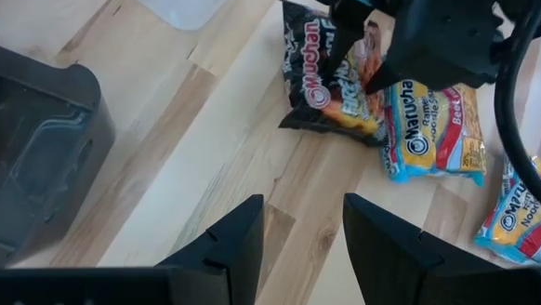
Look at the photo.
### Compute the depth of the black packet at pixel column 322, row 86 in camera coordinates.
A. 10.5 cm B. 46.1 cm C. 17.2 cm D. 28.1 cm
D.

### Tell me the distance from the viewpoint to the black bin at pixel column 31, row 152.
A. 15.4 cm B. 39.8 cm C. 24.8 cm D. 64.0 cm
C.

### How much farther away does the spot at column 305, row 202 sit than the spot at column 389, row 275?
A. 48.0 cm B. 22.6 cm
B.

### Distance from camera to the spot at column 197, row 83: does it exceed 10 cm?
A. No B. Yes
B.

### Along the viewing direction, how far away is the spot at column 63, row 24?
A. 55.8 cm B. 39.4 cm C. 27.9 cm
C.

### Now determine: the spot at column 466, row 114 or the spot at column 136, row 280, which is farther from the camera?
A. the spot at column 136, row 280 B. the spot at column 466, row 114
B.

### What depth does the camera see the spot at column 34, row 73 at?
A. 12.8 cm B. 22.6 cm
B.

